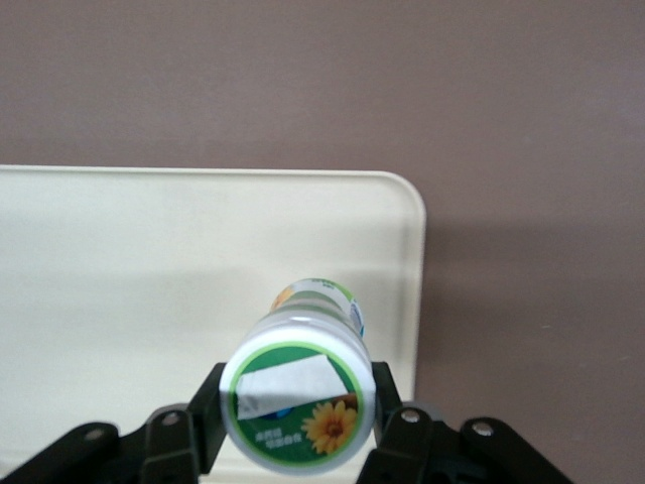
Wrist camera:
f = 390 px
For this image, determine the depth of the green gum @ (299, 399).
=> 5.1 inches
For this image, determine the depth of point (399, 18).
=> 10.6 inches
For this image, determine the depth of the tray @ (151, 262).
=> 12.1 inches
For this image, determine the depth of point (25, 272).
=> 12.2 inches
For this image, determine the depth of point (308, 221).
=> 11.7 inches
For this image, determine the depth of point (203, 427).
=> 4.4 inches
